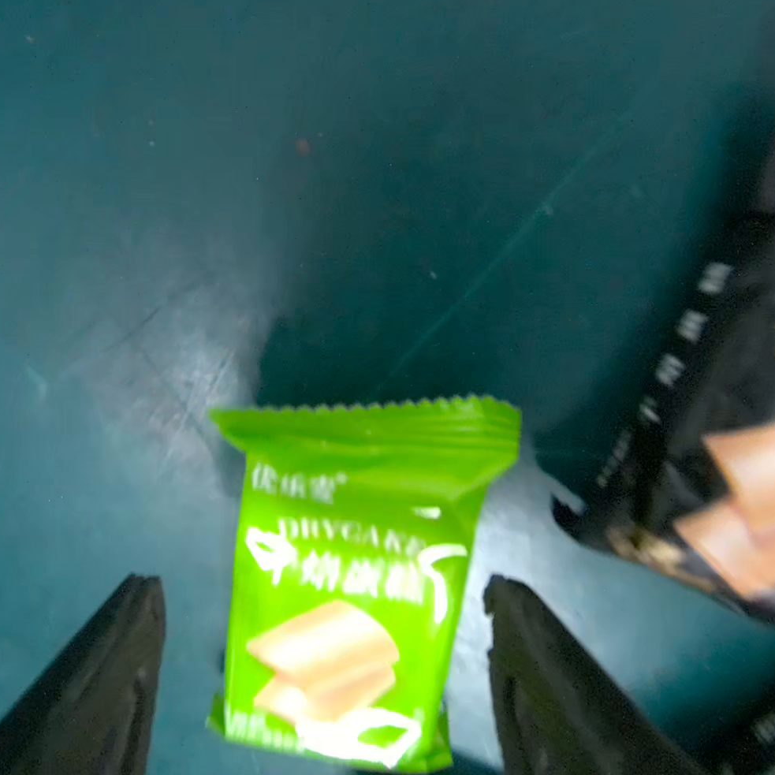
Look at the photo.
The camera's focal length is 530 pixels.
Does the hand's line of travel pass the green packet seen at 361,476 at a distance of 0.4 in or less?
no
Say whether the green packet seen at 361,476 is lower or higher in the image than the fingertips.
higher
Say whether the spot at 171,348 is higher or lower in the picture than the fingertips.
higher
